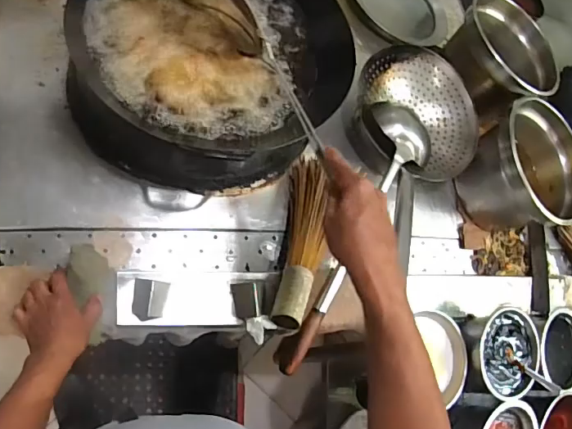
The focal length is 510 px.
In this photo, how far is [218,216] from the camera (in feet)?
2.731

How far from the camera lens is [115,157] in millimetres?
767

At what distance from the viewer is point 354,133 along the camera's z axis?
0.936m

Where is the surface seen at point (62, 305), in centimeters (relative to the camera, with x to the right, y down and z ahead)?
(-29.1, 11.9, 60.5)

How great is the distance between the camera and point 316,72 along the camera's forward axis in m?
0.796

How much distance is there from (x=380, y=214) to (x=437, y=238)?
0.508m

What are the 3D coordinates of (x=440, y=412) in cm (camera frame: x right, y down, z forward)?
(16.2, 17.9, 45.1)

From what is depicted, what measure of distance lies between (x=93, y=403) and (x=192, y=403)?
0.937 feet

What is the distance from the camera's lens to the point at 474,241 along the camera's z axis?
0.980m

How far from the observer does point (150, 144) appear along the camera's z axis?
0.703 metres

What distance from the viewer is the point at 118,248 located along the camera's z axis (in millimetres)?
759

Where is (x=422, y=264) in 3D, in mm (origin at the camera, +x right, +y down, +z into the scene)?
(265, 84, 932)

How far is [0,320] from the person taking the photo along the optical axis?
0.641 meters

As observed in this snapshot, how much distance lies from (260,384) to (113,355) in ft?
1.502

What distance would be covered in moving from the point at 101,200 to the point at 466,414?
76.6 cm

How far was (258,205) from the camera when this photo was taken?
84.9 centimetres
